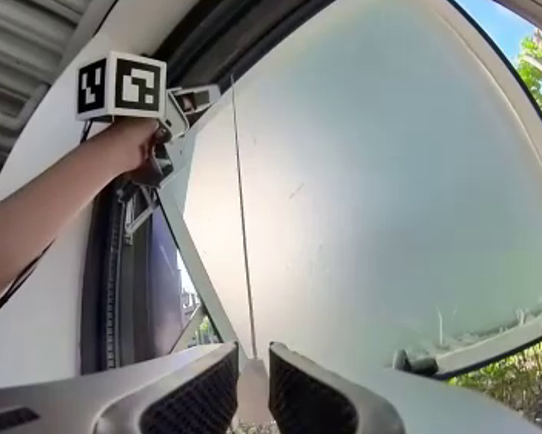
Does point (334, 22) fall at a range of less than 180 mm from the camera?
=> No
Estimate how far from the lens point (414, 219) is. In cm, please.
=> 37.8
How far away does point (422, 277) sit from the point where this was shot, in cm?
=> 37.3
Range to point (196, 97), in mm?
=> 282
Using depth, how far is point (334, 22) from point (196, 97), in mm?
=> 368
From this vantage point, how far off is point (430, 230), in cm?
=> 36.6
